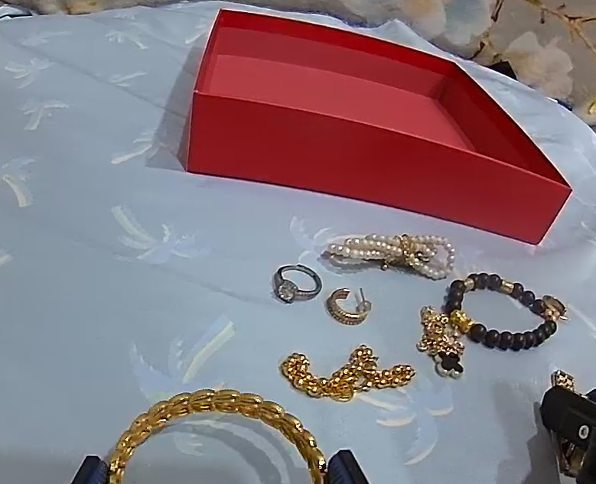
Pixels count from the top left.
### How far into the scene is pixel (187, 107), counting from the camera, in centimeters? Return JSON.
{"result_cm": 33.0}

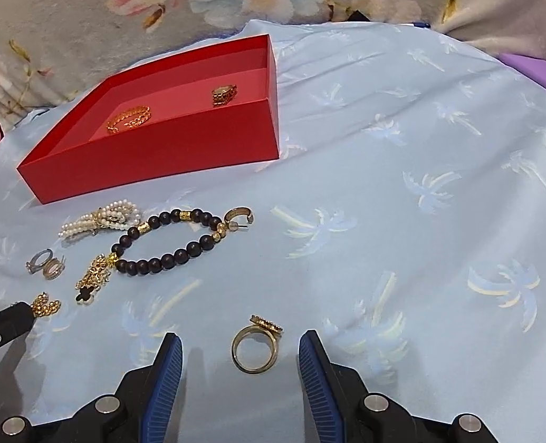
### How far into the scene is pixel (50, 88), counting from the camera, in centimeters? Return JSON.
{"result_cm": 53.3}

